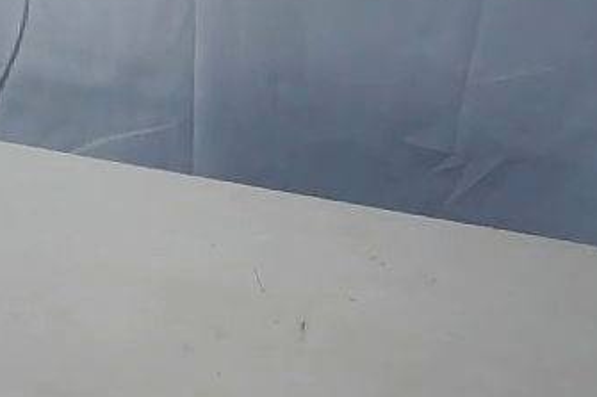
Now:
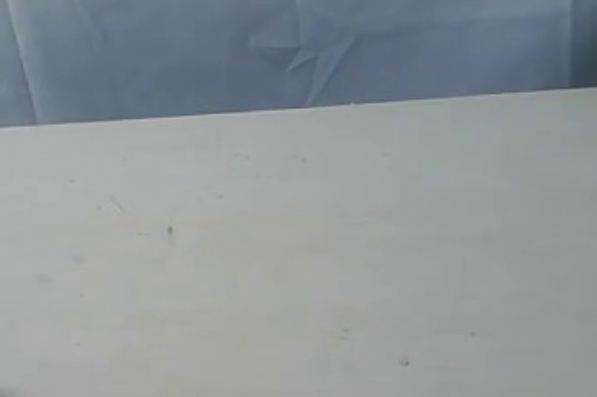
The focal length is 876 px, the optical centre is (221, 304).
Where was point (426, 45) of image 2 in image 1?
[573, 180]
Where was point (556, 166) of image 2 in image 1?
out of view
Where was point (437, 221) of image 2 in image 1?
[546, 380]
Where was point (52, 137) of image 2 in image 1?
[212, 198]
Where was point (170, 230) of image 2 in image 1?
[304, 326]
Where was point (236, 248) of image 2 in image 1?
[359, 361]
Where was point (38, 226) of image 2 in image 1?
[189, 293]
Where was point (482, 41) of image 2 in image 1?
out of view
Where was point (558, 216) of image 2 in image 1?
out of view
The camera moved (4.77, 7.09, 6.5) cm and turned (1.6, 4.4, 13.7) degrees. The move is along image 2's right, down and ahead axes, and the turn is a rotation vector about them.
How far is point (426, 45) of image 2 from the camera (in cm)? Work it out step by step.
In image 1: (573, 180)
Lens distortion: small
With the camera's turn undone = (573, 180) rotated by (-1.6, -4.4, -13.7) degrees = (461, 138)
Shift in y = 138 - 45 = 93 px
Pixels from centre = 138 - 304 = -166 px
Depth = (focal length × move down - pixels from centre × move ahead) / shift = (876 × 7.09 - (-166) × 6.5) / 93 = (6210.84 - (-1079)) / 93 = 7289.84 / 93 = 78.4 cm
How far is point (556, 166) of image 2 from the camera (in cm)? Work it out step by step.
In image 1: out of view, so can't triangulate
Depth ≈ 58.8 cm
